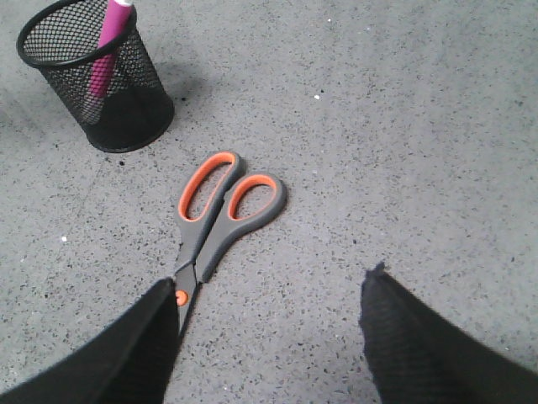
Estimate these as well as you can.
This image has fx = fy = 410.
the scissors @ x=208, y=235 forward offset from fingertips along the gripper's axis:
16 centimetres
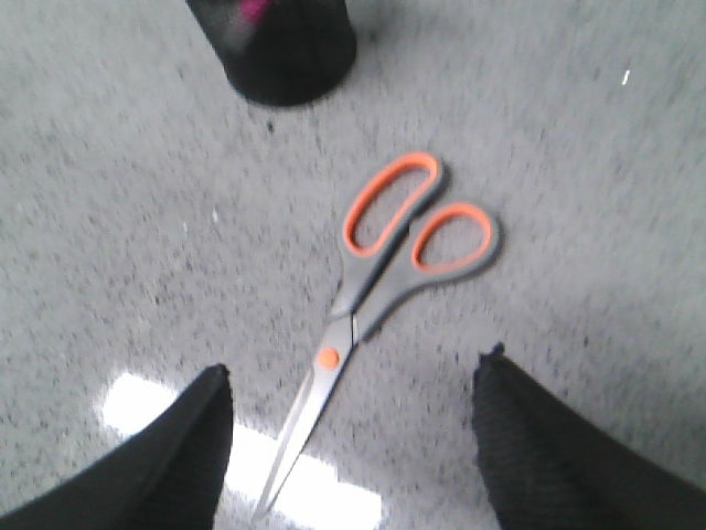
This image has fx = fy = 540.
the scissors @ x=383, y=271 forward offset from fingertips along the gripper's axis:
15 centimetres
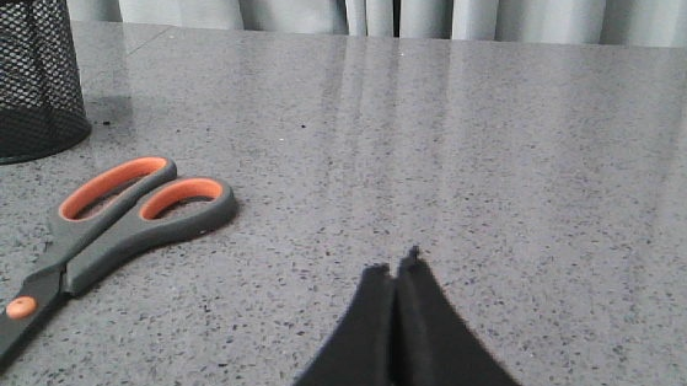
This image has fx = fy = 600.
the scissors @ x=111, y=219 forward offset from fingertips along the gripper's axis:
15 centimetres
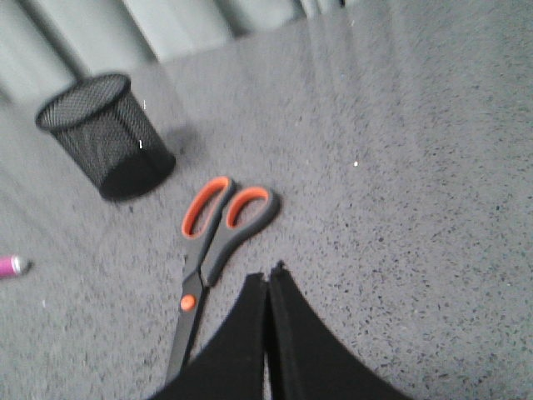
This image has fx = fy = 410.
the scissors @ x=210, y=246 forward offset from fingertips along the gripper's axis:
17 centimetres
